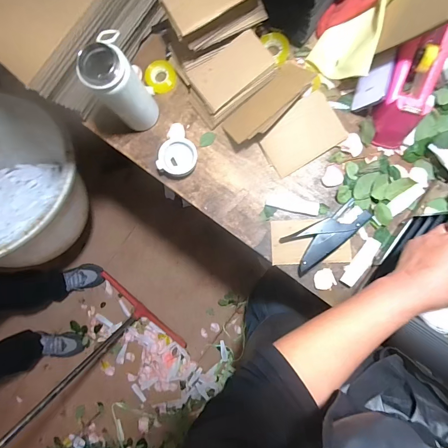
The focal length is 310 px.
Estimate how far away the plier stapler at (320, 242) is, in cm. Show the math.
Endpoints: (301, 256), (372, 216)
Physical span ~ 14.2 cm
Span in the image = sqrt((372 - 301)**2 + (256 - 216)**2) = 81 px
Depth = focal length * physical span / span in the image = 310 * 14.2 / 81 = 54.3 cm
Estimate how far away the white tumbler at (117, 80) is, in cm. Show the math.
Endpoints: (97, 36), (149, 129)
Physical span ~ 17.7 cm
Span in the image = sqrt((149 - 97)**2 + (129 - 36)**2) = 107 px
Depth = focal length * physical span / span in the image = 310 * 17.7 / 107 = 51.3 cm
